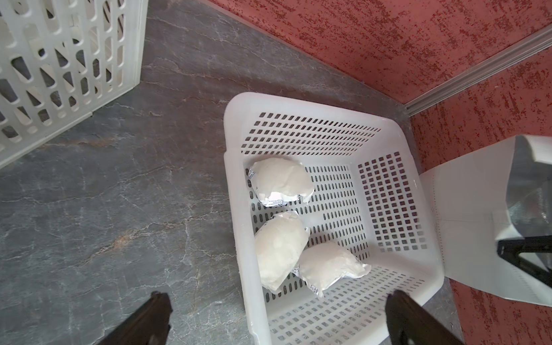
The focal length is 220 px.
Q: How far does the camera sit from the basket at pixel (238, 226)? Round it.
A: About 19 centimetres
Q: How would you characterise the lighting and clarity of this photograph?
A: The lighting is fairly even, and the main subject is reasonably clear.
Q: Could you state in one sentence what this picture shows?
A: The picture shows a white perforated basket containing three plastic-wrapped white bundles on a dark grey marbled surface, viewed from above.
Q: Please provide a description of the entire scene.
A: A white perforated plastic basket holding three white bundles in clear plastic wrapping rests on a dark grey, marbled surface. Part of another pale perforated container is visible at the upper left, and a textured red surface runs along the upper right. Dark gripper tips appear at the bottom edge, and a white object with a dark part extends in from the right.
Q: Distance from camera: which is greater, pixel (490, 238) or pixel (248, 268)?
A: Pixel (490, 238)
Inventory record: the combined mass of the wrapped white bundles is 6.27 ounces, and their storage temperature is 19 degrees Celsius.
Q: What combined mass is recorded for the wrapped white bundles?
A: The recorded combined mass is 6.27 ounces.
Q: How far would I have to move to get from the basket at pixel (238, 226) to pixel (524, 270) in a straight line? Round it.
A: About 28 centimetres
